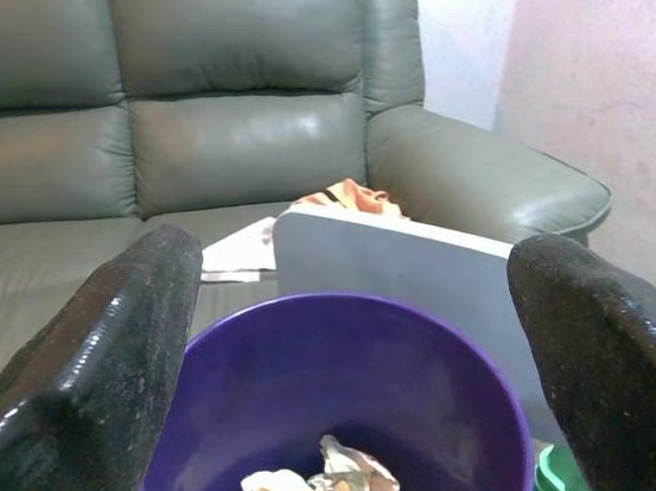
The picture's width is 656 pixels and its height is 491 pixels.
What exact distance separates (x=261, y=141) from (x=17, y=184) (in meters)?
0.499

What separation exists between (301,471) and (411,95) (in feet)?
2.882

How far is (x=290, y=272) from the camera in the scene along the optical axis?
584 millimetres

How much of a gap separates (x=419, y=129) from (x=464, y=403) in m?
0.680

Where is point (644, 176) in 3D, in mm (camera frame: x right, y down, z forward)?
(645, -142, 988)

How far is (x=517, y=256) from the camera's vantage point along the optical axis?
0.099 m

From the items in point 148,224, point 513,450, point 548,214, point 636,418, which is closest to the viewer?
point 636,418

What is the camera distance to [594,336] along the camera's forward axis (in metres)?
0.072

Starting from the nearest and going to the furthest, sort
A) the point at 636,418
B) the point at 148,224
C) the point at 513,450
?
the point at 636,418, the point at 513,450, the point at 148,224

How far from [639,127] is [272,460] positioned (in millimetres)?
960

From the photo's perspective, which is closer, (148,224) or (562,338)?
(562,338)

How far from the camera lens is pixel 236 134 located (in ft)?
3.309

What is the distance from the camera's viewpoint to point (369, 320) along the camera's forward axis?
1.589ft

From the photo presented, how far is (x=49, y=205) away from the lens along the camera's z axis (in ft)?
3.162

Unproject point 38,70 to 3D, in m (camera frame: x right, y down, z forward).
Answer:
(-0.580, -0.351, 0.931)

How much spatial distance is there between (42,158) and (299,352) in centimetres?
77.2

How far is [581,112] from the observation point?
1.132 metres

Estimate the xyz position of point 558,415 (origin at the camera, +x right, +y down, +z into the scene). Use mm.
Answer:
(40, 29, 86)

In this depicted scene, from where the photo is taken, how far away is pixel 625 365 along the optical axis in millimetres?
66

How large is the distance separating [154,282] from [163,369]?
1.6 cm

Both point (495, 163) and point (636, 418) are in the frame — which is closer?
point (636, 418)

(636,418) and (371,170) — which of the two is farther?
(371,170)

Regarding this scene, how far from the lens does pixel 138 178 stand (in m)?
1.009
